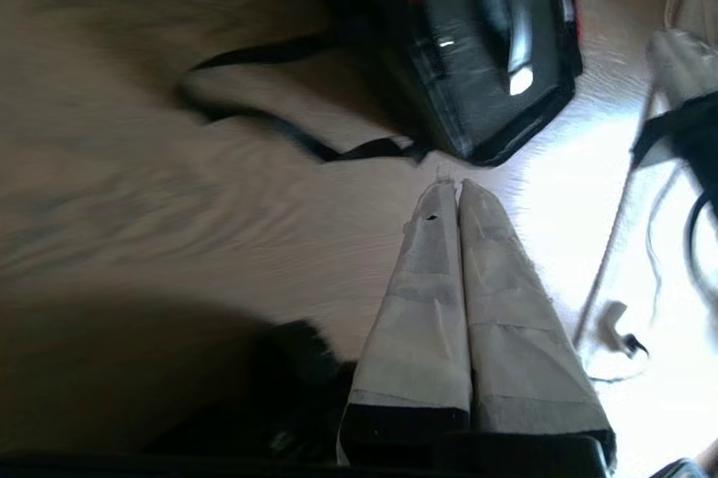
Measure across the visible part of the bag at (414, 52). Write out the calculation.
Real size ≈ 40.6 cm
Endpoints: (225, 52), (579, 52)
Size in the image = 579 − 225 = 354 px
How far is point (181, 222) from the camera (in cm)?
53.2
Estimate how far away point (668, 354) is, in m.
1.478
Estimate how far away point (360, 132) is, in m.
0.631
